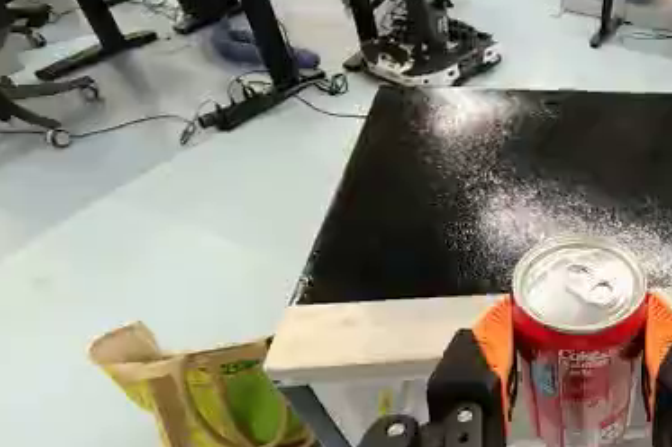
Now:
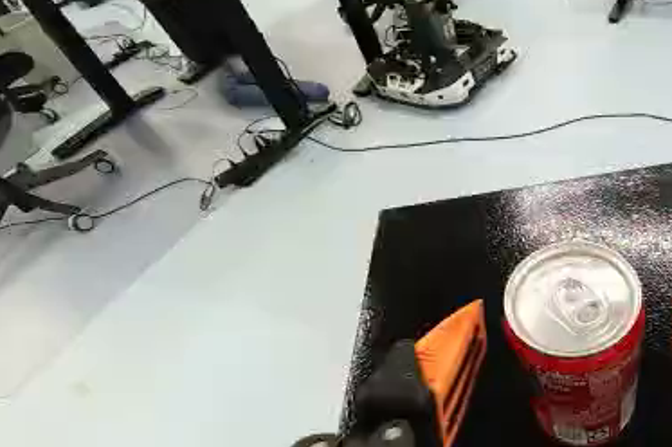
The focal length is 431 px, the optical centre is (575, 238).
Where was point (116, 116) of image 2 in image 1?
[106, 50]
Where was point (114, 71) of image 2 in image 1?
[112, 9]
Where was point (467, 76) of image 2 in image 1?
[453, 68]
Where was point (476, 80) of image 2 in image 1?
[461, 73]
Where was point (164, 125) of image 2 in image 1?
[151, 66]
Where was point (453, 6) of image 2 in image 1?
[449, 4]
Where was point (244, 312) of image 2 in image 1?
[210, 235]
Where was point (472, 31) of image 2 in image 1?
[465, 31]
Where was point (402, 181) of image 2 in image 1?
hidden
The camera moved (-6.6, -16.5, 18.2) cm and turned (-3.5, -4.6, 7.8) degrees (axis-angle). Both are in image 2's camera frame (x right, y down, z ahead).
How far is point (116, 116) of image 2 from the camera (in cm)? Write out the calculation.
In image 1: (106, 50)
Lens distortion: too large to triangulate
Estimated depth ≈ 208.3 cm
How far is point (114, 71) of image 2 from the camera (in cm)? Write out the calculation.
In image 1: (112, 9)
Lens distortion: too large to triangulate
Estimated depth ≈ 248.0 cm
